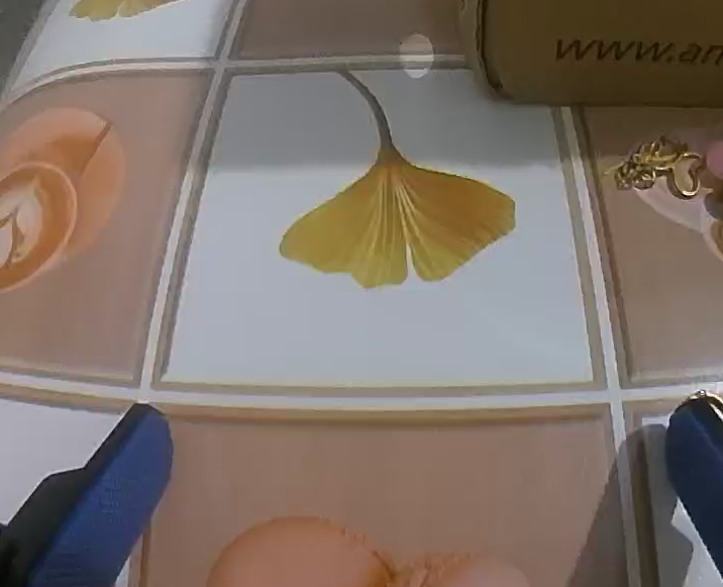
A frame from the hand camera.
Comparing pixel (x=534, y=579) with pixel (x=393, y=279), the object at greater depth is pixel (x=393, y=279).
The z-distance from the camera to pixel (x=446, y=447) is 5 inches.
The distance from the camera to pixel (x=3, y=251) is 6 inches.
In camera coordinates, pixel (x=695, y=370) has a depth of 5 inches.
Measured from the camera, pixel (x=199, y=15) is 7 inches away.
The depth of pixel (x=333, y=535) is 4 inches.
